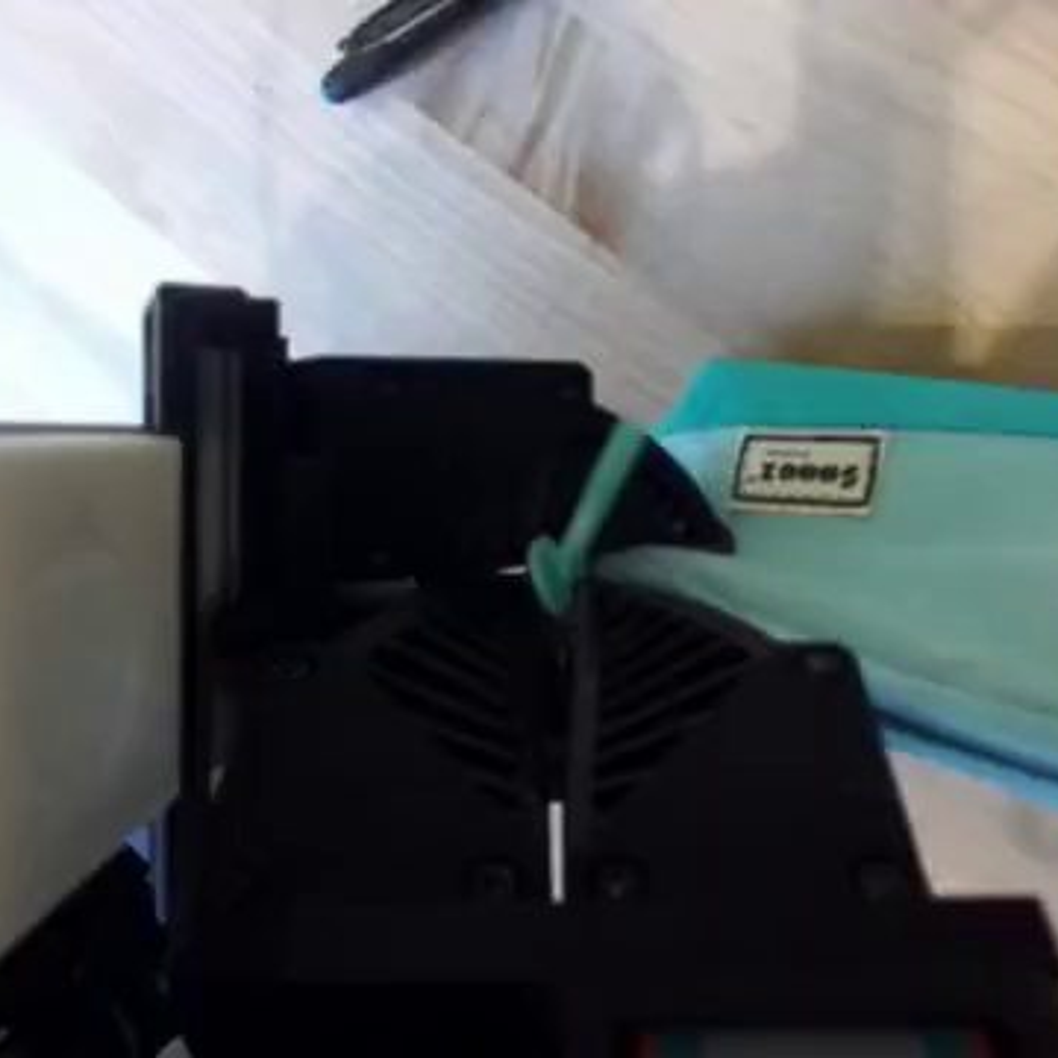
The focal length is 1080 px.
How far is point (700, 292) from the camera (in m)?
0.291
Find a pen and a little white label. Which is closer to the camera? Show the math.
Pen: at (365, 60), depth ≈ 30.2 cm
Little white label: at (803, 471), depth ≈ 24.5 cm
Compare the depths: 24.5 < 30.2
Closer to the camera: little white label
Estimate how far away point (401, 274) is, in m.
0.334
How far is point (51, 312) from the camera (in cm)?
41.5
